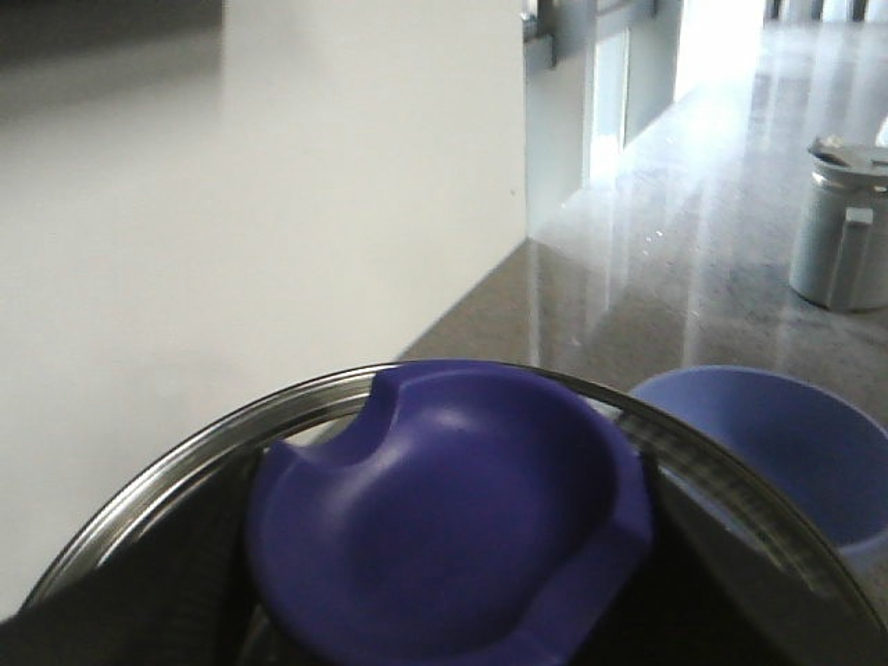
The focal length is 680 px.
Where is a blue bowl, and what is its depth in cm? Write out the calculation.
Location: (466, 527)
Edges: (249, 513), (650, 513)
Apparent size = 650 - 249 = 401 px
Real size ≈ 5.5 cm
Distance from the camera = focal length × real size / apparent size = 680 × 5.5 / 401 = 9.3 cm
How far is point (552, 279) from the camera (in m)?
0.697
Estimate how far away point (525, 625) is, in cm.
8.3
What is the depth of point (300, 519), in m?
0.099
